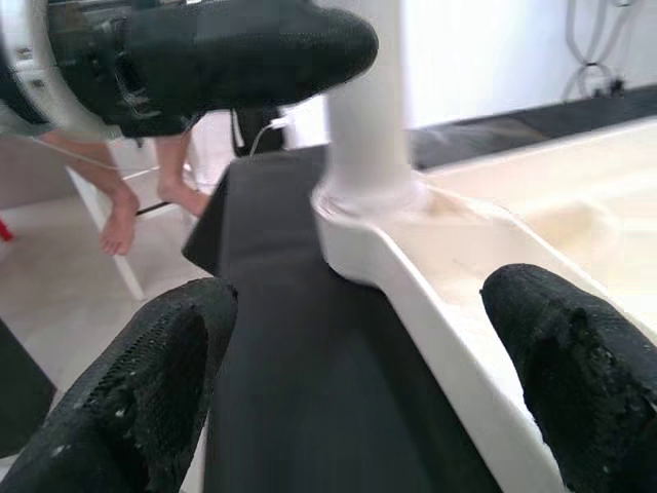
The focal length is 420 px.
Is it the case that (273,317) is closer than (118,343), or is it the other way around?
(118,343)

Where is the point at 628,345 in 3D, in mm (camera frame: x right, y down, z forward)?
(46, 16, 64)

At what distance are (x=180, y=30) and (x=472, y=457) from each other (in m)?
0.199

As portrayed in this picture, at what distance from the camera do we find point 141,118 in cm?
14.8

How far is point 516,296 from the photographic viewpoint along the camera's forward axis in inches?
3.52

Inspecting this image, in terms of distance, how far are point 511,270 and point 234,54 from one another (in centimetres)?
9.8

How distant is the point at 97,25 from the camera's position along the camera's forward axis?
133 millimetres

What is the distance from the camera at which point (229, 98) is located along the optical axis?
0.440ft

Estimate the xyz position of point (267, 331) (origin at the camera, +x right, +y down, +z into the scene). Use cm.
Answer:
(-3.8, 5.6, 26.2)

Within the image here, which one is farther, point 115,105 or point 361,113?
point 361,113

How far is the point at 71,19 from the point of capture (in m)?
0.137

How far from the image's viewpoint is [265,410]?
216 mm

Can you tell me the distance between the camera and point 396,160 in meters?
0.246

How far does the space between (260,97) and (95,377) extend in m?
0.099

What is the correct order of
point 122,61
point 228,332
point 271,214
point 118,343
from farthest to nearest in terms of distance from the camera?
1. point 271,214
2. point 122,61
3. point 228,332
4. point 118,343

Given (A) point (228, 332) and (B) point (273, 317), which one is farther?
(B) point (273, 317)

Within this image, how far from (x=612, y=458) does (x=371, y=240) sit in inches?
7.24

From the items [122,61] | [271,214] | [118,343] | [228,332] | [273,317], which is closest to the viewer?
[118,343]

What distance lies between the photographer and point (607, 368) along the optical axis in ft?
0.206

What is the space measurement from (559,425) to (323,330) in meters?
0.190

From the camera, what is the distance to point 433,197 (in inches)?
10.07

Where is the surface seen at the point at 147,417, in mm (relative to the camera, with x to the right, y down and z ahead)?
(-27, 27, 63)

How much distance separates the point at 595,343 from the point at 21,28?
18.0cm
